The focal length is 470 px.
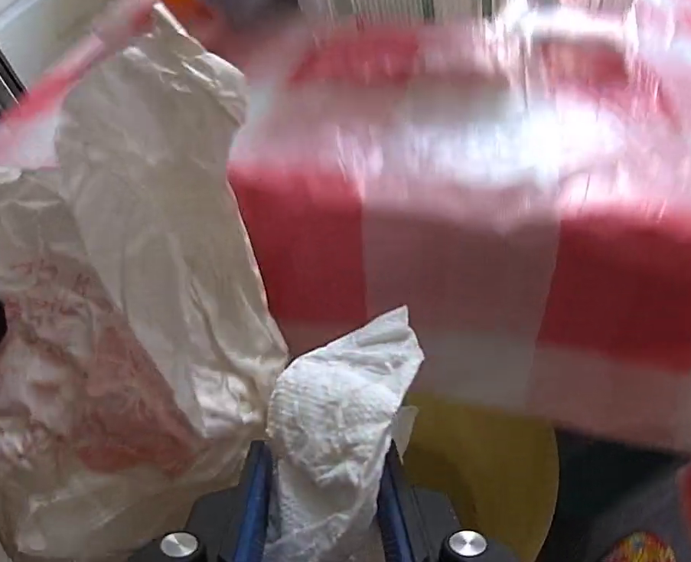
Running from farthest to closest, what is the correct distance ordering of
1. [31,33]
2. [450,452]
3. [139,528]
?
1. [31,33]
2. [450,452]
3. [139,528]

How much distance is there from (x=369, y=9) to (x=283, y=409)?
0.17 metres

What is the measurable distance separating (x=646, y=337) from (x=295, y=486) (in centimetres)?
10.8

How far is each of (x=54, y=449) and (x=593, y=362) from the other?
15.0 centimetres

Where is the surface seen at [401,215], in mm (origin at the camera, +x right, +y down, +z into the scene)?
(16, -18, 131)

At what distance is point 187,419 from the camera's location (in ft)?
0.32

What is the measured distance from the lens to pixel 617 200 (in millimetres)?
119

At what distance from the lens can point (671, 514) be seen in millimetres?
391

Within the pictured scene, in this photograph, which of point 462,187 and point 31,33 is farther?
point 31,33

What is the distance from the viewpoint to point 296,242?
5.69 inches

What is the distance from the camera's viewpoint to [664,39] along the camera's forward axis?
0.19 m

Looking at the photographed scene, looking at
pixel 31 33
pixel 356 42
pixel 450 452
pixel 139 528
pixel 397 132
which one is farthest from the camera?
pixel 31 33

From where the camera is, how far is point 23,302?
9.2 centimetres

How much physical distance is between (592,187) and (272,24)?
20.0 cm

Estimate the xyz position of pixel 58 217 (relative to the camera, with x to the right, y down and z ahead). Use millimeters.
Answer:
(-67, -17, 95)

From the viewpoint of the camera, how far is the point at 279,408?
0.335ft

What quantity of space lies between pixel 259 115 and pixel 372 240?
0.08m

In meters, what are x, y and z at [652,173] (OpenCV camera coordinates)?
(0.098, -0.038, 0.125)

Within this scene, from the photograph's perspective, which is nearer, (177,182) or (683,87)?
(177,182)

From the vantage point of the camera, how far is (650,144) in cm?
13.5

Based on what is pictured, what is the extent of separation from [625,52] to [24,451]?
0.905 feet

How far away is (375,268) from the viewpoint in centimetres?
14.1

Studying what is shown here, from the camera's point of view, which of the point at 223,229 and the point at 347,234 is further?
the point at 347,234
